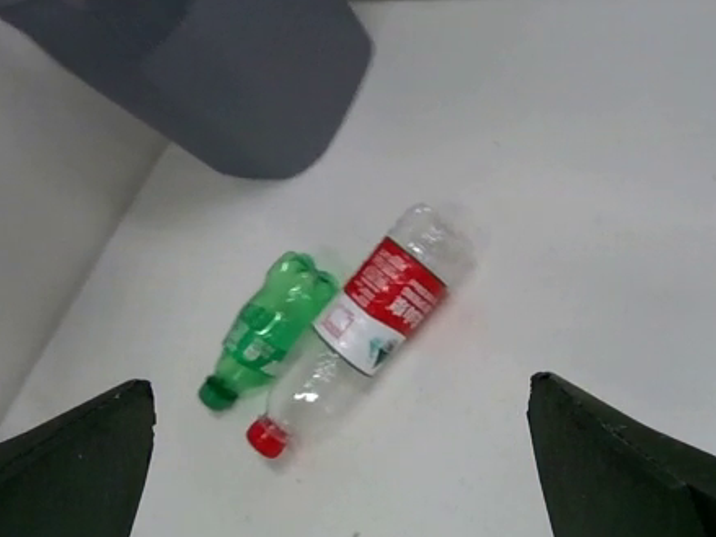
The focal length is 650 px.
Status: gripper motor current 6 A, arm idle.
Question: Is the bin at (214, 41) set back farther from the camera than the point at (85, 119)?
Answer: no

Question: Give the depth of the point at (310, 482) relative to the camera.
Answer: 49.1 cm

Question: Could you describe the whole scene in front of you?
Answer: Two plastic bottles lie side by side on a pale surface, one green and one clear with a red and white label. A dark grey container is partly visible at the top left, and two dark gripper fingers show at the lower corners.

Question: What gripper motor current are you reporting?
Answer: 6 A.

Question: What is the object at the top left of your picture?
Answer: It's a dark grey container that looks like a bin, only partly in view.

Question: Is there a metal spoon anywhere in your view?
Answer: No, I can't see a spoon here.

